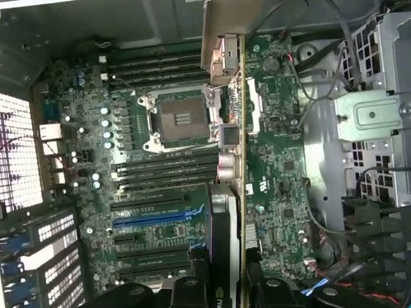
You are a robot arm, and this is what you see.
Q: How much more depth does the spot at (14,195) have than the gpu near (223,231) in cm?
A: 16.8 centimeters
Q: Is the distance from the camera to the spot at (3,9) greater than the distance to the spot at (285,73)? Write 1 for yes and 0 for no.
A: 0
Q: Estimate the distance from the camera to the CPU socket near (165,120). (Unit: cm)
A: 39.3 centimeters
Q: the depth at the spot at (239,272) in cm?
A: 13.4 centimeters
Q: Is the spot at (42,297) at a shallower depth than the spot at (51,40)? Write 1 for yes and 0 for no.
A: 1
Q: depth from camera for the spot at (401,215)
(Unit: cm)
A: 32.1 centimeters
